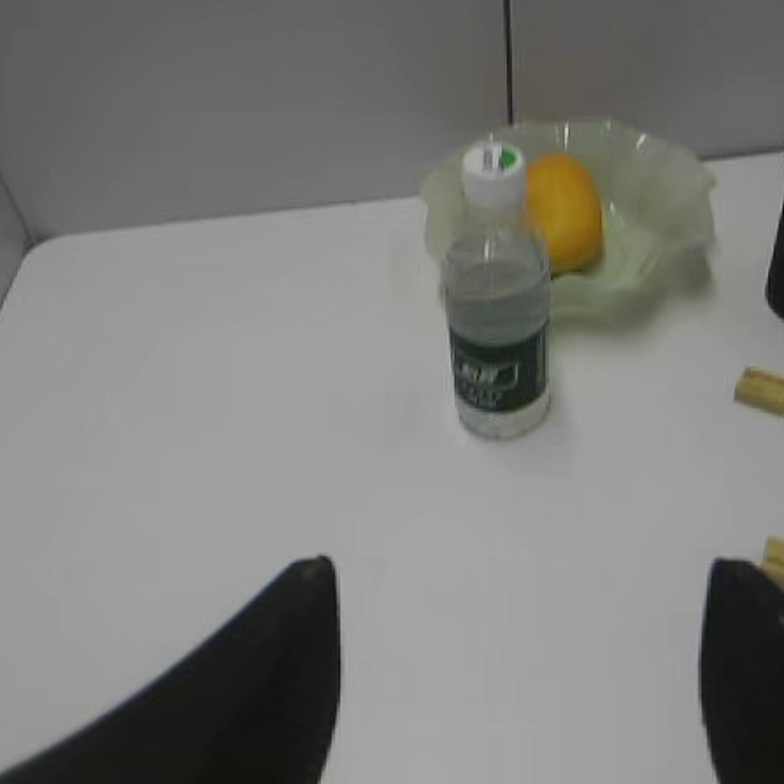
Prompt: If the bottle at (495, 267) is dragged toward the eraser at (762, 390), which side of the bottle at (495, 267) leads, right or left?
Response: Right

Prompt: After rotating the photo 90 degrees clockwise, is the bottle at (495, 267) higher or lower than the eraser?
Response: Higher

